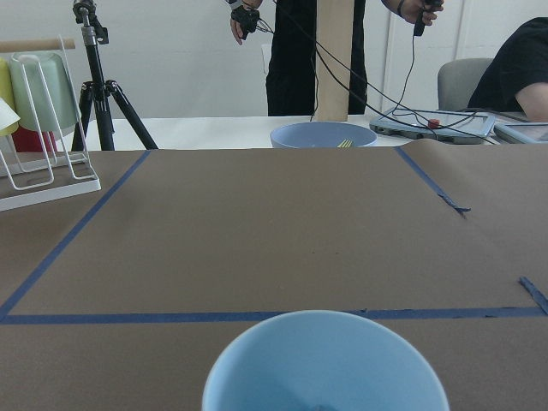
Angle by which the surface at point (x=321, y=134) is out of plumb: 39°
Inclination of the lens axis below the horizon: 26°
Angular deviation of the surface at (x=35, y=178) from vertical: 86°
